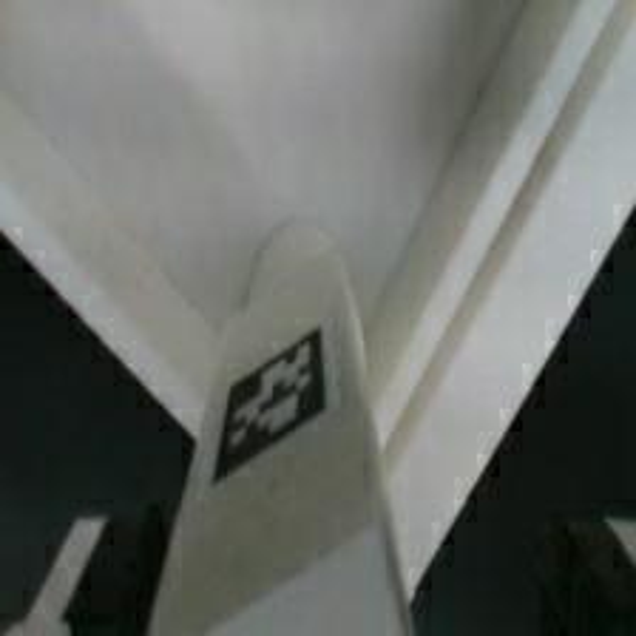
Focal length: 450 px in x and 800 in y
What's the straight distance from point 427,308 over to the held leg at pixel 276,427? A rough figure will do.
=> 5 centimetres.
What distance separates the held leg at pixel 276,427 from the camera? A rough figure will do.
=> 8 centimetres.
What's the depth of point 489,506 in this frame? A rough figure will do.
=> 16 centimetres.
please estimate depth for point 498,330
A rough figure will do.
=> 12 centimetres.
